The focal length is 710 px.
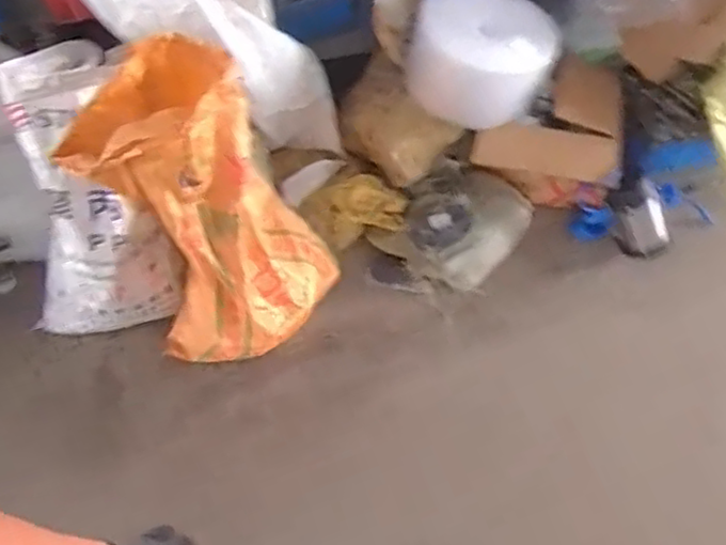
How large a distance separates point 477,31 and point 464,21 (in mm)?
52

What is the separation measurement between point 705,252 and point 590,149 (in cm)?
39.4

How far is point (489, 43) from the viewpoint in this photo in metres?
1.615

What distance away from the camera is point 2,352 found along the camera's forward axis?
1842 millimetres

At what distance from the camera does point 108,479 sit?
161.0cm

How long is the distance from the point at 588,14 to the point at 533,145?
539mm

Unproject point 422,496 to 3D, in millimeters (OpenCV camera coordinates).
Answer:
(129, 488, 1556)

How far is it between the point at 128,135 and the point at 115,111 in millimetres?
215

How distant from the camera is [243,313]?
1.677m

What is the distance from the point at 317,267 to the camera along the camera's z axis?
5.801ft

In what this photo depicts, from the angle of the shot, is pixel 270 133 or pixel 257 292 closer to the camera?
pixel 257 292

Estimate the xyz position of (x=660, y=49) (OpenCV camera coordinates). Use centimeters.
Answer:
(79.6, -59.6, 191.0)

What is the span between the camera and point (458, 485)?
1.560 meters

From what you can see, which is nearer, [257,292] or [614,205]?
[257,292]

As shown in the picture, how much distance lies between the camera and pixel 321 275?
5.807 ft

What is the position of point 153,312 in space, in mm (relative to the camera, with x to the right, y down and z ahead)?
(-520, 99, 1768)

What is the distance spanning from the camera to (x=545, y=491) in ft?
5.014

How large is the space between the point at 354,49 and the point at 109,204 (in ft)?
3.058

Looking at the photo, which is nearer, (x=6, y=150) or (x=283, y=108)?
(x=6, y=150)

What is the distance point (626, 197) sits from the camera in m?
1.891

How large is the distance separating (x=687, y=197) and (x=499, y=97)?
76.2 cm
